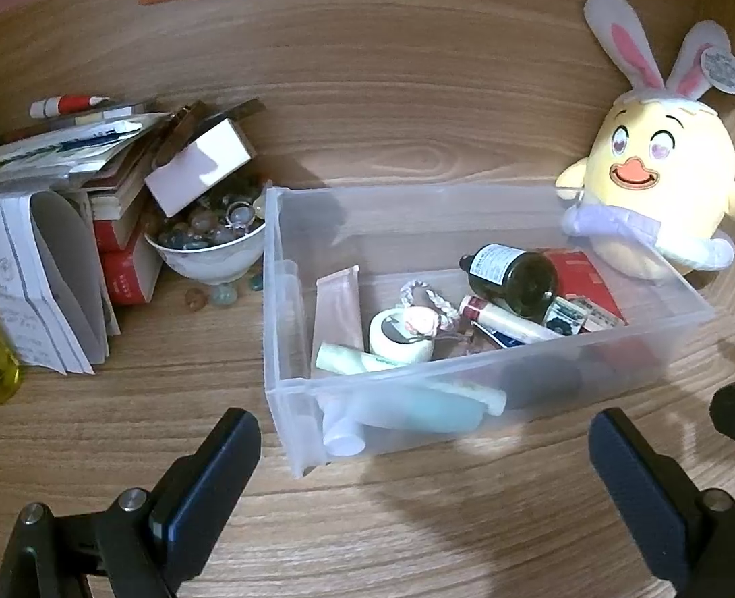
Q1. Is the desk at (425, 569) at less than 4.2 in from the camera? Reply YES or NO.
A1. NO

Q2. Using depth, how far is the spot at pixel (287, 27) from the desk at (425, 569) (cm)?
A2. 36.0 cm

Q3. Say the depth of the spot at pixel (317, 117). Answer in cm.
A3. 32.0 cm

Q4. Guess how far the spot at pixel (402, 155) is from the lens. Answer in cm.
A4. 35.6 cm

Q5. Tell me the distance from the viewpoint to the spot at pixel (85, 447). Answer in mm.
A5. 197 mm

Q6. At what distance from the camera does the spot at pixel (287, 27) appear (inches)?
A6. 10.5 in

